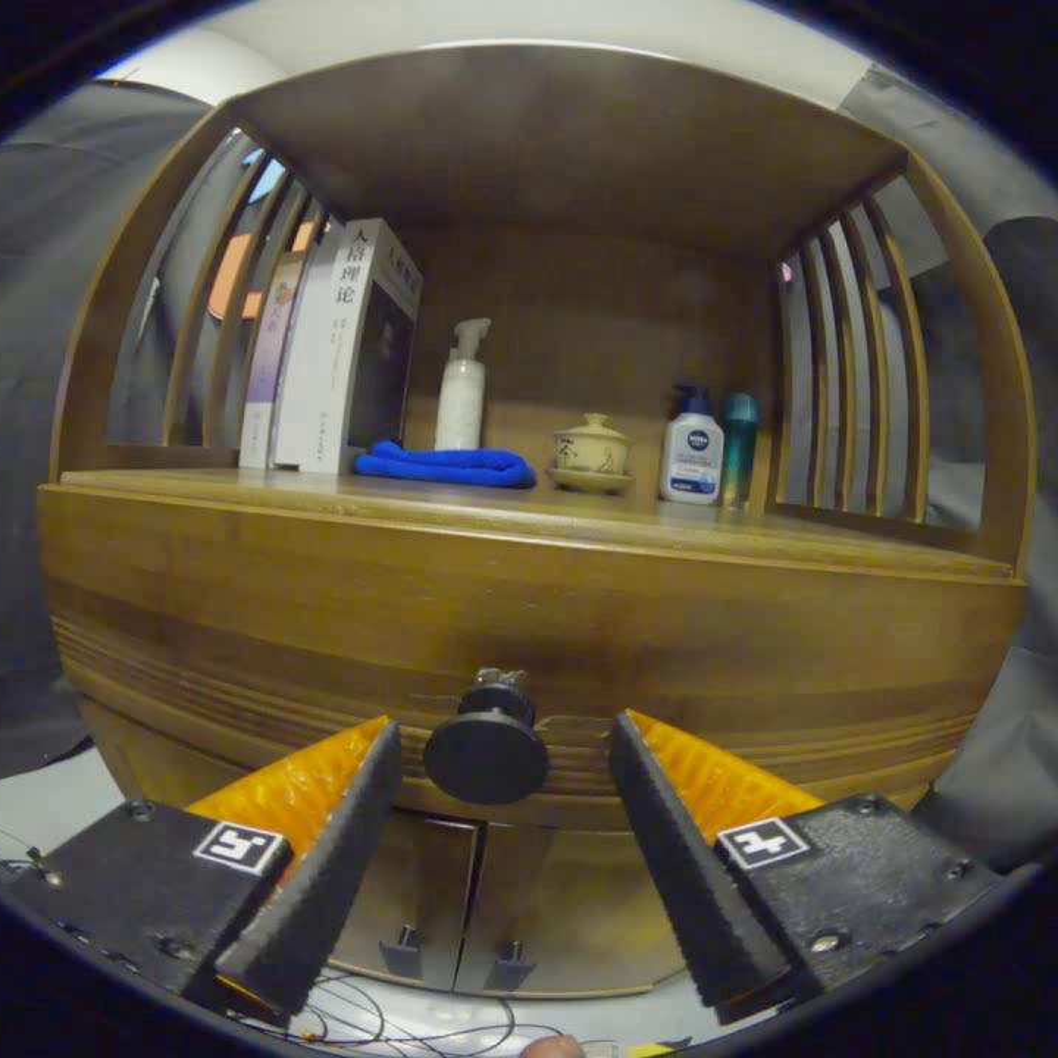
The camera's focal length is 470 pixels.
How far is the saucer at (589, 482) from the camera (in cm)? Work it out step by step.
Real span ≈ 7.1 cm
Edges: (552, 477), (628, 486)
Span in pixels = √((628 - 552)² + (486 - 477)²) = 77 px
Distance = focal length · real span / span in pixels = 470 · 7.1 / 77 = 43.3 cm
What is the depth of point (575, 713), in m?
0.159
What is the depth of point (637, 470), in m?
0.495
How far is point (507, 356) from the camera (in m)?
0.485
